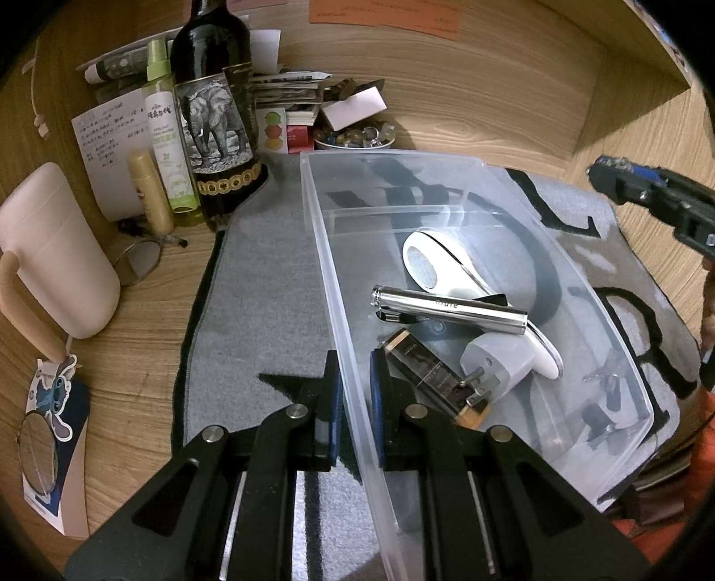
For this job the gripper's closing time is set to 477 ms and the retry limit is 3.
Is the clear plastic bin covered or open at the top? Open at the top
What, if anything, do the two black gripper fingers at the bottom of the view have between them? The edge of the clear plastic bin passes between the fingers, though it isn't clear that they are gripping it.
How far into the scene is the dark gold-capped block at (429, 376), counting from the camera? Reply in plain English. About 152 mm from the camera.
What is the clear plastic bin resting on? The clear plastic bin is resting on a grey mat with black markings.
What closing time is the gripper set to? The gripper's closing time is set to 477 ms.
distance from camera to the spot at pixel (379, 389)? Reply in plain English. Close to 90 mm.
